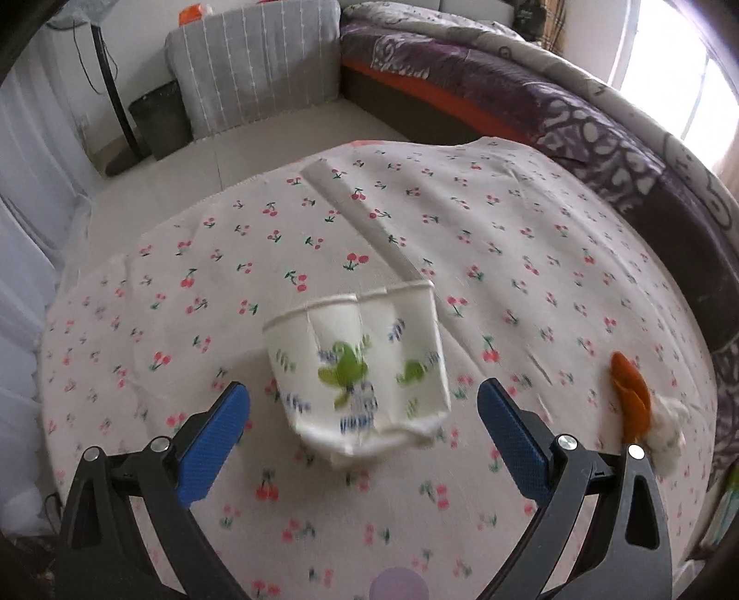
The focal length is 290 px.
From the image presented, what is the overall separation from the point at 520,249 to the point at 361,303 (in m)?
0.15

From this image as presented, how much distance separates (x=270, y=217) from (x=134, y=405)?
0.18 meters

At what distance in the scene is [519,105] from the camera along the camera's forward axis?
1.229ft

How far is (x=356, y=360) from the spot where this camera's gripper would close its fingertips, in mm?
12

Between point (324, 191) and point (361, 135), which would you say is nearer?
point (324, 191)

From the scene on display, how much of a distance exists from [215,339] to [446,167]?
0.856ft

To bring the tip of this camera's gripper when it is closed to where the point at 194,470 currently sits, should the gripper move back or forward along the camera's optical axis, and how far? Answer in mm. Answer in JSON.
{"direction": "back", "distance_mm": 68}

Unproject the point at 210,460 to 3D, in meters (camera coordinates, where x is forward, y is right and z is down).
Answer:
(0.071, -0.049, 0.049)

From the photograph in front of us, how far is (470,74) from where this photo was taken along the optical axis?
0.43m

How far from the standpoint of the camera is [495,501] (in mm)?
118

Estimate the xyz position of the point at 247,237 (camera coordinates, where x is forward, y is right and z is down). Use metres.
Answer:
(0.207, -0.091, -0.054)

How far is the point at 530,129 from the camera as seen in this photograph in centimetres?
38.1

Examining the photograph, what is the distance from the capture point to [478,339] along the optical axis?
6.58 inches

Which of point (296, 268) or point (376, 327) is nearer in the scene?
point (376, 327)

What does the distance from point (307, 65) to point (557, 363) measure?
4.029 feet

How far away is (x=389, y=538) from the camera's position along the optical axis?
11.1cm

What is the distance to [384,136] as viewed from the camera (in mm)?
826

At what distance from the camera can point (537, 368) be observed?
15.7 centimetres

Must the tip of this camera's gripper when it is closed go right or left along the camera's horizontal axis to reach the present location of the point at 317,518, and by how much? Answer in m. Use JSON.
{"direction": "left", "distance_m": 0.025}

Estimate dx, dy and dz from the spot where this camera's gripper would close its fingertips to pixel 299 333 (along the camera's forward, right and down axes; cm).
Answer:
(0.3, -3.2, -2.4)

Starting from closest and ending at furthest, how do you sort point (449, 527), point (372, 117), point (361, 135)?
point (449, 527) < point (361, 135) < point (372, 117)

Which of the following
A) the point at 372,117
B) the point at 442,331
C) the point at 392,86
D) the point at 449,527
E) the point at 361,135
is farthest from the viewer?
the point at 372,117

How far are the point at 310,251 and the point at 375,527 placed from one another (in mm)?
181

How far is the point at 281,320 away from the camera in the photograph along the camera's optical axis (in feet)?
0.45

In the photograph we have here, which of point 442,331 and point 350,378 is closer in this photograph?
point 350,378

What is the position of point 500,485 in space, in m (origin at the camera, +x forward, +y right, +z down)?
(0.123, 0.077, 0.101)

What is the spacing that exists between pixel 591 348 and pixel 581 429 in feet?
0.21
